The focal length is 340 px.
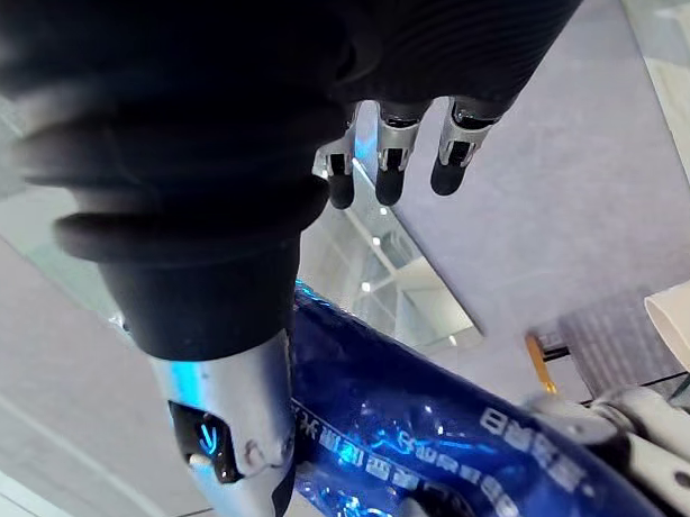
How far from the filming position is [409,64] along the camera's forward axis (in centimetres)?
6.8

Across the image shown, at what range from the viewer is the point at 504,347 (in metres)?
0.536

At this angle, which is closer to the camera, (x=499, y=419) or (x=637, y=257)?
(x=499, y=419)

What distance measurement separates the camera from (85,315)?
1.943 ft

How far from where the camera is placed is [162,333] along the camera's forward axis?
2.40 inches

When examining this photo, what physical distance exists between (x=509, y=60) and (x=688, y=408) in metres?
0.123

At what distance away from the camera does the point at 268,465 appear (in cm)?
8.7

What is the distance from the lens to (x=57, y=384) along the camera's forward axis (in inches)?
26.85

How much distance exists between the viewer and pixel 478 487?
0.287 ft

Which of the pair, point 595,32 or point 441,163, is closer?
point 441,163

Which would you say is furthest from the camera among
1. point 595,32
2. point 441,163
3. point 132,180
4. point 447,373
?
point 595,32

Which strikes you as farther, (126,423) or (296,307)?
(126,423)

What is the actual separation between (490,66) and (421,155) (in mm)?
350

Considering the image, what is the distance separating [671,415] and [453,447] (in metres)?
0.066

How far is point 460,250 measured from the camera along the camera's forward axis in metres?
0.461

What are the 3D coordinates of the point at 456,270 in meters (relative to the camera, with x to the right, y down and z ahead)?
(0.157, 0.017, 0.478)

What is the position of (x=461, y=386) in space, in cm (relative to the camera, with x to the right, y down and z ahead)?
(3.8, 4.1, 10.9)

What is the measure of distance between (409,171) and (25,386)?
88.1 cm

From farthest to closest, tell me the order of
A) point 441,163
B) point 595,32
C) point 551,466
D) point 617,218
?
point 617,218
point 595,32
point 441,163
point 551,466

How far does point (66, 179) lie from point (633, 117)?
0.482 metres

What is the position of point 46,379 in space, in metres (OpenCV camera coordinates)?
(-0.615, 0.249, 0.678)

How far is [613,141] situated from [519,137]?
0.317 ft

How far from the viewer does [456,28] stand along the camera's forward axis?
0.065 metres
